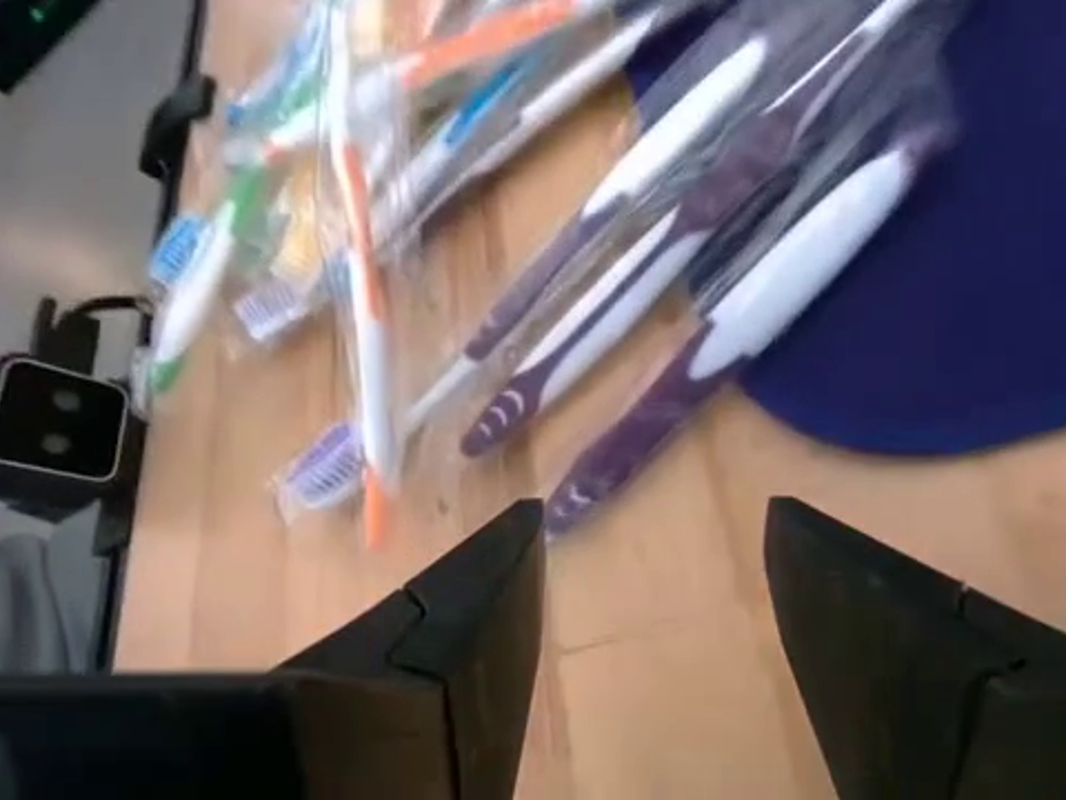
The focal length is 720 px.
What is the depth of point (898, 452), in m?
0.135
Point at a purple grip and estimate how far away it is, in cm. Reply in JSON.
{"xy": [631, 443], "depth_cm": 16.5}
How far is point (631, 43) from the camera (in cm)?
20.1
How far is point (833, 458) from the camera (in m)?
0.143
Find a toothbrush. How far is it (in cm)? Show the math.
Position in the image: (793, 274)
Opposite edges: (716, 305), (760, 349)
Apparent size = √((760 - 716)² + (349 - 305)²) = 62 px
Physical size ≈ 1.4 cm
Depth = focal length × physical size / apparent size = 720 × 1.4 / 62 = 16.3 cm
